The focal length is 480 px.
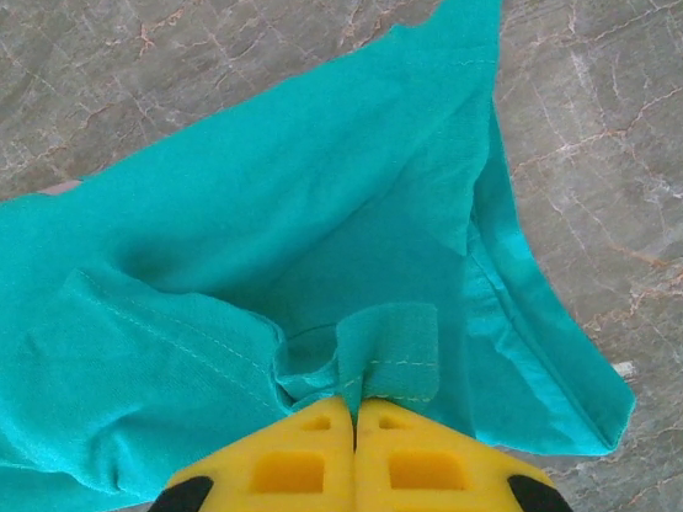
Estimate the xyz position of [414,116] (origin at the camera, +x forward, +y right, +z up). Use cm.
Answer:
(17.1, 2.6, 5.0)

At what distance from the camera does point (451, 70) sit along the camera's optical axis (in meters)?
0.169

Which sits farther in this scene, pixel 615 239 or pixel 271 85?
pixel 271 85

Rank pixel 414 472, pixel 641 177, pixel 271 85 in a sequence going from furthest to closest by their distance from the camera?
pixel 271 85, pixel 641 177, pixel 414 472

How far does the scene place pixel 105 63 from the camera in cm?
21.4

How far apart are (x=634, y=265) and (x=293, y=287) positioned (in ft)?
0.422

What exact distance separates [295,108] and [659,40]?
0.131 m

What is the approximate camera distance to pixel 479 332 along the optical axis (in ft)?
0.596

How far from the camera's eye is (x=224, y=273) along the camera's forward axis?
187 mm

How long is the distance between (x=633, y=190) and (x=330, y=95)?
116 millimetres

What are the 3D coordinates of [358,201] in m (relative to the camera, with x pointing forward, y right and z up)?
(0.178, 0.006, 0.020)

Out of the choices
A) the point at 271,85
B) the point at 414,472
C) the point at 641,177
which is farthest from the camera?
the point at 271,85

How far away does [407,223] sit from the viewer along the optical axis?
178 millimetres

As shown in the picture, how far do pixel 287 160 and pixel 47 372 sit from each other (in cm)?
12.9

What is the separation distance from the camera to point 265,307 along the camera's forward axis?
0.621 feet

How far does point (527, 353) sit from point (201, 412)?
125 millimetres

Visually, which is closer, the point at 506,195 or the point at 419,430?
the point at 419,430

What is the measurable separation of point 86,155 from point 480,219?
0.178m

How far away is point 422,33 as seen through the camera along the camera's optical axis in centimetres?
17.2

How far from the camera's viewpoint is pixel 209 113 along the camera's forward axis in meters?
0.205

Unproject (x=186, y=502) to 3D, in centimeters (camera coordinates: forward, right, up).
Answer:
(6.0, -1.9, -3.0)

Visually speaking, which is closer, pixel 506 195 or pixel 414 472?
pixel 414 472

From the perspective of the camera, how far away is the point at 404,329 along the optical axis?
94mm
